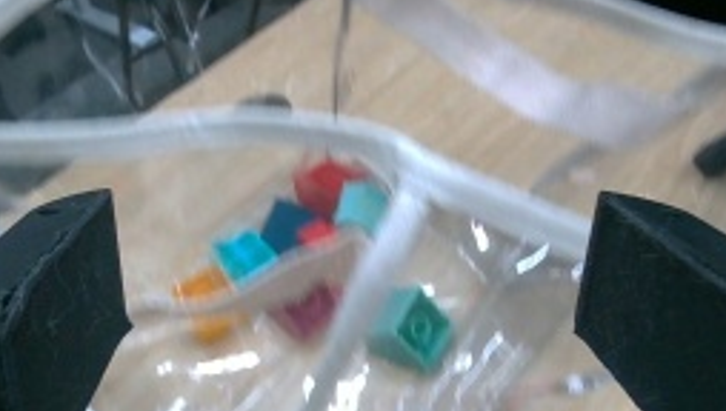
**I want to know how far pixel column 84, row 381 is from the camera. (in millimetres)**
84

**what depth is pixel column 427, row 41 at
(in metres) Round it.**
0.31

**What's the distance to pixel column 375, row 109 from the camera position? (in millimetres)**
481

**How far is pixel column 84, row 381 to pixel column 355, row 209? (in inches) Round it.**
11

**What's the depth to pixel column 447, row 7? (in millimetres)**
306

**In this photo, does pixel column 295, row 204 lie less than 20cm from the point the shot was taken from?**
no

